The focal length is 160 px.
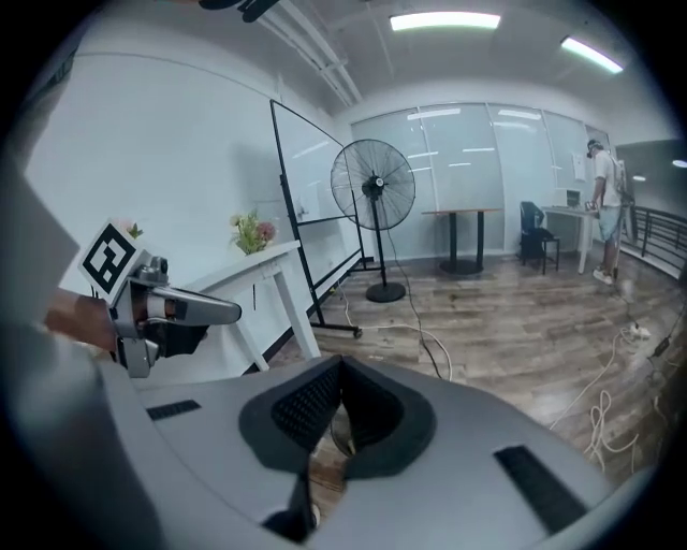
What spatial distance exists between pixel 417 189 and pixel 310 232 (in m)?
1.789

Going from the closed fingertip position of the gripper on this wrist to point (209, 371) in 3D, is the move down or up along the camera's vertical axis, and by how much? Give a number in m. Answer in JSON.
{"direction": "down", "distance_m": 0.465}

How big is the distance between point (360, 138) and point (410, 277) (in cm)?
234.2

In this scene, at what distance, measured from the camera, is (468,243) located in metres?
2.193

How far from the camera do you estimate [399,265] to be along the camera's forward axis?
2378 mm

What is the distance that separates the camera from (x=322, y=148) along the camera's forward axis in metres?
1.269

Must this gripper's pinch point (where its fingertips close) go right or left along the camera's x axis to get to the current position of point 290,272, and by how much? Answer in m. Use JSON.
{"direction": "left", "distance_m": 0.186}

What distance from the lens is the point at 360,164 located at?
1.237 meters

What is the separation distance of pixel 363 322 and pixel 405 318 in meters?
0.336

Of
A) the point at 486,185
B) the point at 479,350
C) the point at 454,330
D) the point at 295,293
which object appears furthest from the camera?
the point at 486,185

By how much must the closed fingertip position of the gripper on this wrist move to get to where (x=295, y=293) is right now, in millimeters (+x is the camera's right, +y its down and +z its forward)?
(-175, 7, 447)

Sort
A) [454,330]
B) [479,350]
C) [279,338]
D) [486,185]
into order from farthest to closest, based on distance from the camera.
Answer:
1. [486,185]
2. [279,338]
3. [454,330]
4. [479,350]

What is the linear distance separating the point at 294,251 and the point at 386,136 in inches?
91.14

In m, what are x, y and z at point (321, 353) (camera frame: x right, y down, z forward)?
(-0.176, 0.528, 1.035)

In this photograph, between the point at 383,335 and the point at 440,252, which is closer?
the point at 383,335

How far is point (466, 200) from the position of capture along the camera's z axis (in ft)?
6.447

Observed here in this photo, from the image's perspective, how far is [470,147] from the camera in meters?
1.627

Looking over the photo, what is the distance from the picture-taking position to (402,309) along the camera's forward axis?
4.346ft

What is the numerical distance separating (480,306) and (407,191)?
113.3 centimetres

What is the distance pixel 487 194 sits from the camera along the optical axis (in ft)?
5.911

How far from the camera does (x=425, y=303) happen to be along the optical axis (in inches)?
52.54

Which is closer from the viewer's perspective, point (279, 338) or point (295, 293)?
point (295, 293)

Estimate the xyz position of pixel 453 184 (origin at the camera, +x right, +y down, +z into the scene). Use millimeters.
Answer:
(1578, -1376, 1950)

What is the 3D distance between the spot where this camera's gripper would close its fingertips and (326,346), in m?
1.097

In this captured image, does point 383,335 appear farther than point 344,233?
No

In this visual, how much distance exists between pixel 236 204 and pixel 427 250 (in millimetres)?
2602

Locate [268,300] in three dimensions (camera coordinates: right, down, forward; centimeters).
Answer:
(-57.1, 17.1, 110.3)
